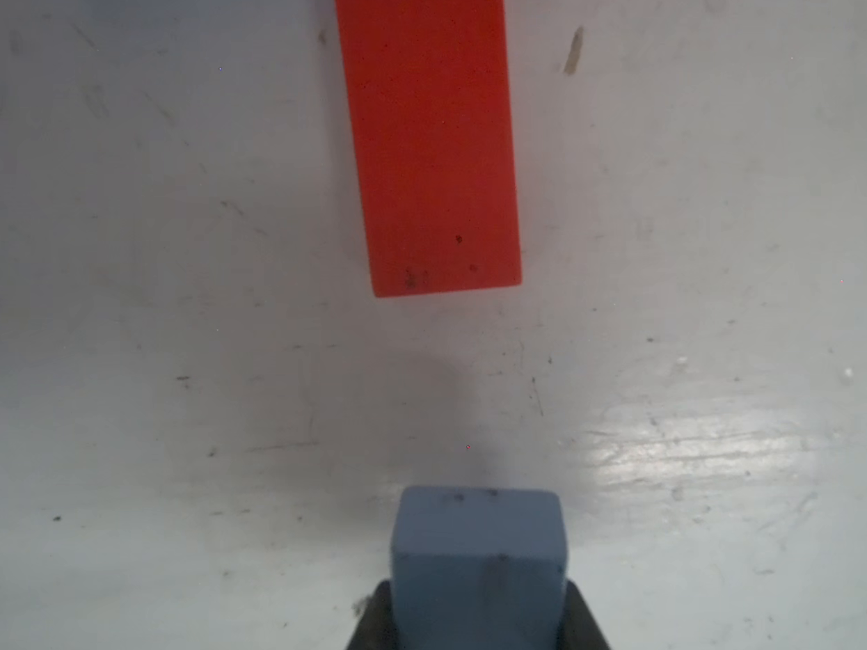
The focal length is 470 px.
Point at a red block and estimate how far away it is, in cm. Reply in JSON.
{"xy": [431, 117], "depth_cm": 8.6}
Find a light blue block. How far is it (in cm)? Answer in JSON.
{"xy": [477, 533], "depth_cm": 7.7}
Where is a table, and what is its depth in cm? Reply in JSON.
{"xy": [698, 450], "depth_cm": 11.2}
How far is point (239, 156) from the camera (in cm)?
10.1
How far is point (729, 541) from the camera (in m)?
0.117
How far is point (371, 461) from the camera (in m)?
0.116
